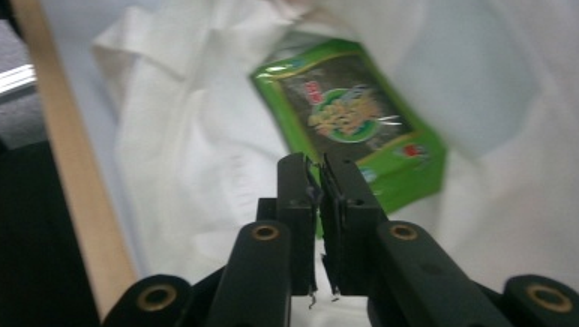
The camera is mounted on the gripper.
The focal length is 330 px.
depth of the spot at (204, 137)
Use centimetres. About 20 centimetres from the camera.
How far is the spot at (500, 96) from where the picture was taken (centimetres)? 20 centimetres, roughly.
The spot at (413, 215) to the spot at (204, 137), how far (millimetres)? ~155 millimetres
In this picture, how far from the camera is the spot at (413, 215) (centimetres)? The spot at (413, 215) sits about 23 centimetres away.
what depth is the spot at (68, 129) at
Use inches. Roughly 11 inches.
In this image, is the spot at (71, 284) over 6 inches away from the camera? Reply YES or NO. YES
